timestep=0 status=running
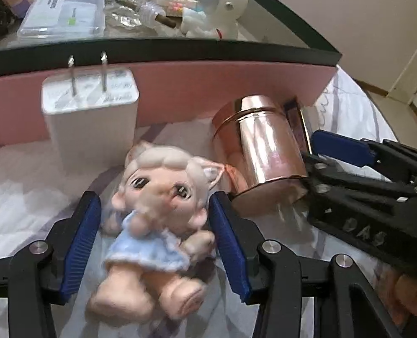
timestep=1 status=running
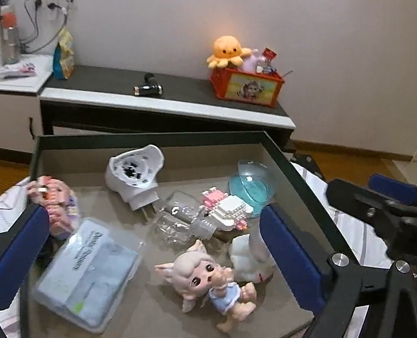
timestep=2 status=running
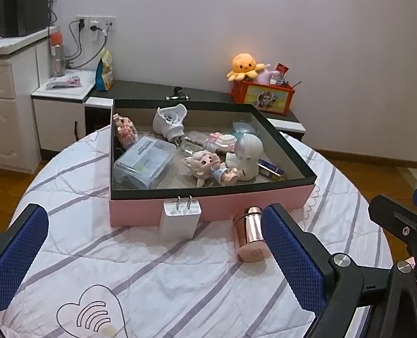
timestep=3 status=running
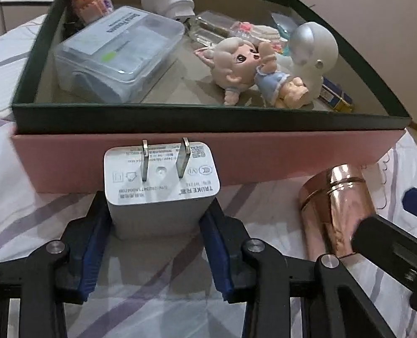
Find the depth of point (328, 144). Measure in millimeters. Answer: 138
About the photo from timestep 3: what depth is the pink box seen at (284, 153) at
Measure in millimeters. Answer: 131
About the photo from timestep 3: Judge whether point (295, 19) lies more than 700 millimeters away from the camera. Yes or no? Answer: No
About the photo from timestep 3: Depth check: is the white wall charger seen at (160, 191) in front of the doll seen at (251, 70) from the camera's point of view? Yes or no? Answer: Yes
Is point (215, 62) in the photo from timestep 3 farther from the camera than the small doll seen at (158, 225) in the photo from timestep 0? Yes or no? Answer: Yes
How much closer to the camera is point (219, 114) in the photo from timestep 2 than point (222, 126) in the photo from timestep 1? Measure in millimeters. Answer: 626
